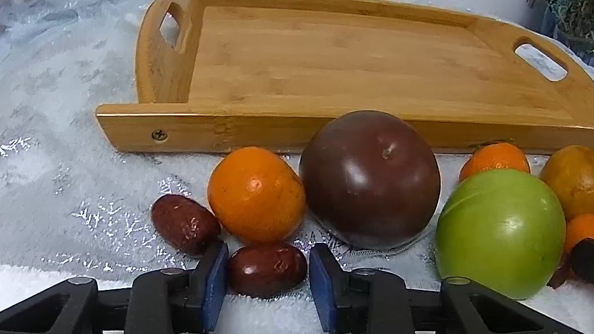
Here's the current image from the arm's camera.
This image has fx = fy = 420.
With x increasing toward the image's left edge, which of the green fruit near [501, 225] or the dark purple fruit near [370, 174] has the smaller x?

The green fruit.

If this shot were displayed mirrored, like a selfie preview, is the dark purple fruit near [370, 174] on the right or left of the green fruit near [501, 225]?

Right.

